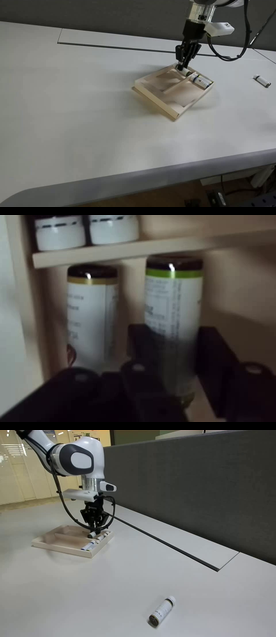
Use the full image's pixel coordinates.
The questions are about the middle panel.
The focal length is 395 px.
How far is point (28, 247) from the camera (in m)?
0.171
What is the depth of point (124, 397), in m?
0.120
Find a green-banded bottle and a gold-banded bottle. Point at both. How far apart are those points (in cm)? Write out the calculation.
Green-banded bottle: at (172, 298), depth ≈ 16.1 cm
Gold-banded bottle: at (90, 317), depth ≈ 18.0 cm
Difference in the image plane ≈ 3.5 cm
Depth difference = 18.0 - 16.1 = 1.9 cm
Straight-line distance = √(difference in the image plane² + depth difference²) = √(3.5² + 1.9²) = 4.0 cm
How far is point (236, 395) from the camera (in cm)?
12.1
